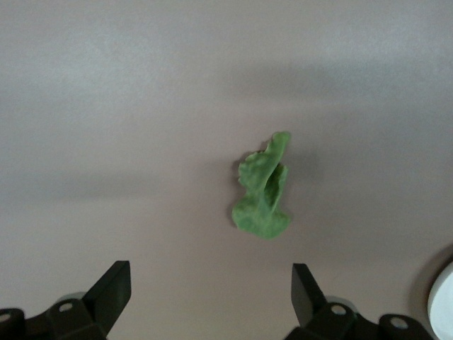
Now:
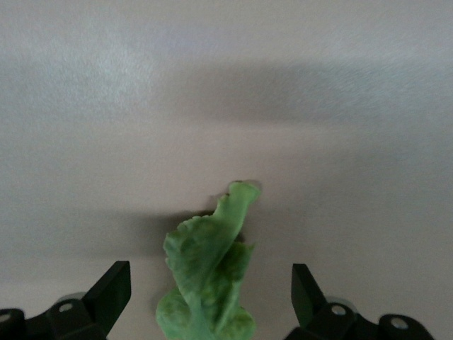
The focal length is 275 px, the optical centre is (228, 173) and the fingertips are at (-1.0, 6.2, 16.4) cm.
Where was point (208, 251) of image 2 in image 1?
[265, 169]
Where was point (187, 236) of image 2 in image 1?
[252, 162]
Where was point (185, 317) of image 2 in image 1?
[254, 206]
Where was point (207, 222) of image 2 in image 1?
[263, 155]
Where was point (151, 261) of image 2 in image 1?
[228, 183]
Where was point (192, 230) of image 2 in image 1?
[255, 159]
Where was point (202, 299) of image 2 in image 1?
[263, 194]
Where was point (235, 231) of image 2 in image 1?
[278, 159]
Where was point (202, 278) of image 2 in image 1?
[263, 183]
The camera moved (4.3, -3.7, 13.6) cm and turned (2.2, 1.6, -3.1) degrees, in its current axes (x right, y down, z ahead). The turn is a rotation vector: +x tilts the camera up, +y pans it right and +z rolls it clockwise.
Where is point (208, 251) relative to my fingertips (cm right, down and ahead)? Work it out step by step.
Match in image 1: (265, 169)
Lens distortion: small
With the camera's turn undone = (265, 169) rotated by (-2.2, -1.6, 3.1) degrees = (257, 181)
Disparity in y = 181 - 251 = -70 px
Pixels from centre = 181 - 173 = 8 px
Depth = (focal length · move down - pixels from centre · move ahead) / disparity = (275 · (-3.7) - 8 · 13.6) / (-70) = (-1017.5 - 108.8) / (-70) = -1126.3 / (-70) = 16.1 cm
Right of the camera = (x - centre x) · depth / focal length = (208 - 228) · 16.1 / 275 = -1.2 cm
Down from the camera = (y - centre y) · depth / focal length = (251 - 173) · 16.1 / 275 = 4.6 cm
From the fingertips = (right, down, depth) - fingertips = (-1.2, 4.6, 16.1) - (-1.0, 6.2, 16.4) = (-0.2, -1.6, -0.3) cm
Between the fingers? maybe
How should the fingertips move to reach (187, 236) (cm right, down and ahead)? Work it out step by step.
Match in image 1: (252, 162)
Lens distortion: small
With the camera's turn undone = (252, 162) rotated by (-2.2, -1.6, 3.1) degrees = (245, 174)
Disparity in y = 174 - 236 = -62 px
Pixels from centre = 174 - 173 = 1 px
Depth = (focal length · move down - pixels from centre · move ahead) / disparity = (275 · (-3.7) - 1 · 13.6) / (-62) = (-1017.5 - 13.6) / (-62) = -1031.1 / (-62) = 16.6 cm
Right of the camera = (x - centre x) · depth / focal length = (187 - 228) · 16.6 / 275 = -2.5 cm
Down from the camera = (y - centre y) · depth / focal length = (236 - 173) · 16.6 / 275 = 3.8 cm
From the fingertips = (right, down, depth) - fingertips = (-2.5, 3.8, 16.6) - (-1.0, 6.2, 16.4) = (-1.5, -2.4, 0.2) cm
Between the fingers? no
